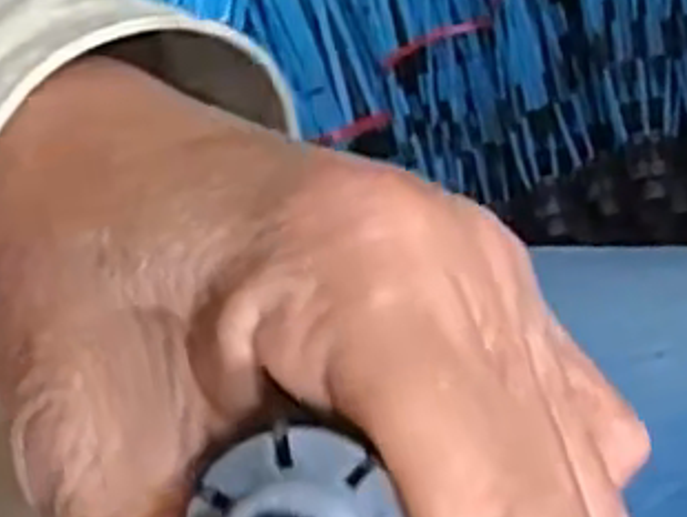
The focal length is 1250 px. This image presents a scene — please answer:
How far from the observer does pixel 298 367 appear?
0.471ft

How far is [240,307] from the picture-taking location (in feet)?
0.484

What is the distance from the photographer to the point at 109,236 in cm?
16.2

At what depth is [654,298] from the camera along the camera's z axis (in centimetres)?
45.0

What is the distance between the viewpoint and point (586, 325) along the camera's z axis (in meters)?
0.448

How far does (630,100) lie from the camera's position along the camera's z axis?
2.226 feet

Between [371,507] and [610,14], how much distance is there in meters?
0.599

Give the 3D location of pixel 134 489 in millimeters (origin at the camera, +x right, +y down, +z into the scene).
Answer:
(-25, 27, 151)

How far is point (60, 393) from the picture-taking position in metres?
0.157

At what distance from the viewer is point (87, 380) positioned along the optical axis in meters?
0.157

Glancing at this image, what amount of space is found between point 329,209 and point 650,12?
570mm

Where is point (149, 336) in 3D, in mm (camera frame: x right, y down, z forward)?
(-24, 10, 158)

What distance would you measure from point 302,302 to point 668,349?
1.046 feet

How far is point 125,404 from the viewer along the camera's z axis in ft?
0.512

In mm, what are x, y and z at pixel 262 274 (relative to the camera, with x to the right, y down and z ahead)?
(-9, 2, 146)

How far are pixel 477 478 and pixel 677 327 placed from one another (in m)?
0.327
